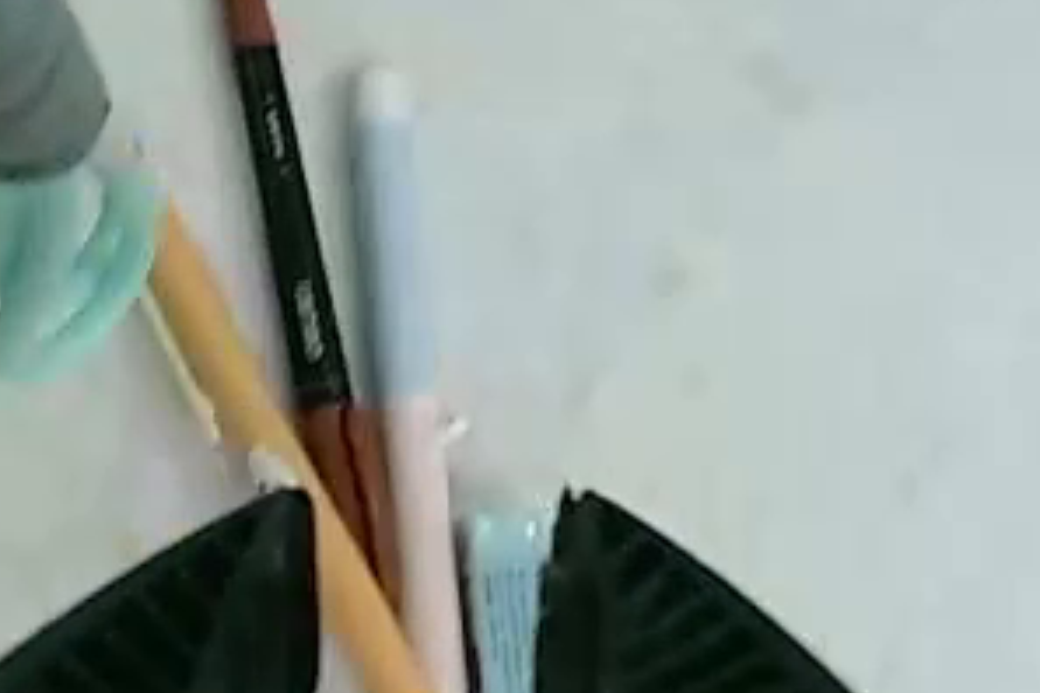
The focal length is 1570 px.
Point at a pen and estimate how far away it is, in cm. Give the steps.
Location: (379, 96)
Opposite edges: (376, 67), (436, 691)
Apparent size = √((436 - 376)² + (691 - 67)²) = 627 px
True size ≈ 13.0 cm
Distance = focal length · true size / apparent size = 1570 · 13.0 / 627 = 32.6 cm
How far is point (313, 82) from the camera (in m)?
0.336
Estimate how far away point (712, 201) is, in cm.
34.9
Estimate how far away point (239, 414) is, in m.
0.310
